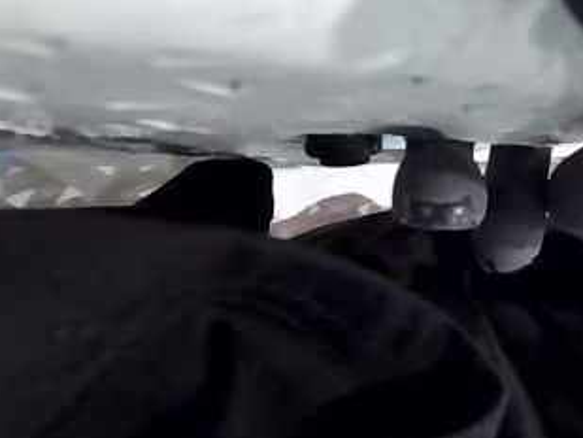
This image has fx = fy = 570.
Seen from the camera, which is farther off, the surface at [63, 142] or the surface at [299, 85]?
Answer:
The more distant is the surface at [63, 142].
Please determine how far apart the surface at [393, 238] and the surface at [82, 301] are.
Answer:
Around 78 mm, point to point.
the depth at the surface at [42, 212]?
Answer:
It's roughly 82 mm from the lens.
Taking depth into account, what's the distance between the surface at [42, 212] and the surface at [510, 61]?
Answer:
63 mm or so.
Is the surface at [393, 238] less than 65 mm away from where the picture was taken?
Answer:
Nope.
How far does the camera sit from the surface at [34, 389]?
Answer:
About 74 mm.
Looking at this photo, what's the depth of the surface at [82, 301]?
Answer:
It's roughly 78 mm from the lens.
